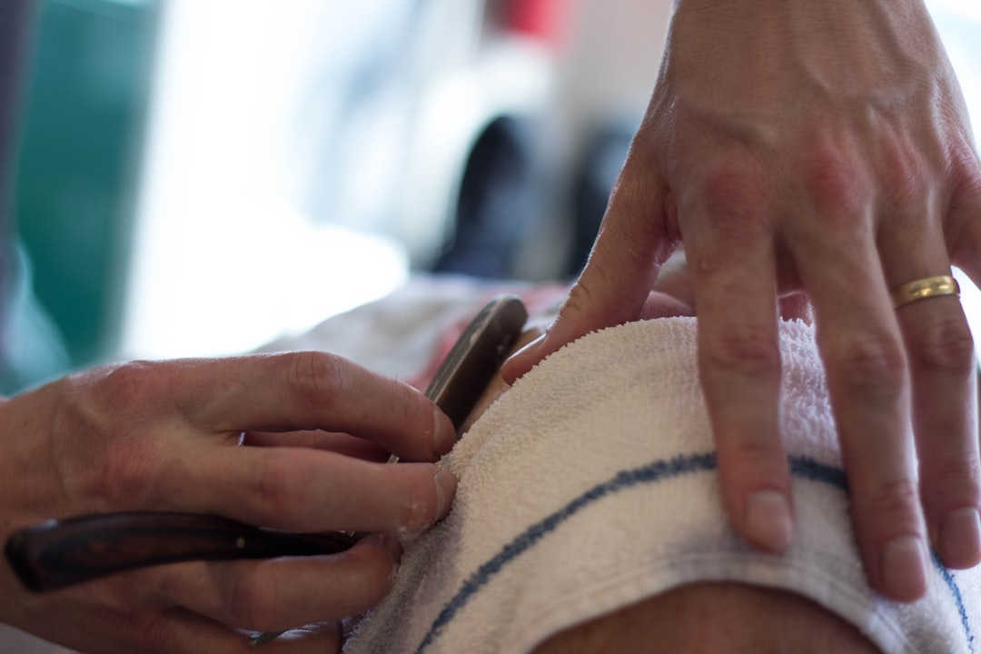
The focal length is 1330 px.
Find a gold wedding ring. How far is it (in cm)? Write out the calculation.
Position in the image: (924, 289)
Opposite edges: (890, 296), (956, 282)
Size in the image = √((956 - 890)² + (296 - 282)²) = 67 px
True size ≈ 2.0 cm
Depth = focal length · true size / size in the image = 1330 · 2.0 / 67 = 39.7 cm
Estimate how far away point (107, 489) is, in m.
0.403
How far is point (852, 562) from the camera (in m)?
0.361
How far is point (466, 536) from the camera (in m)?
0.391
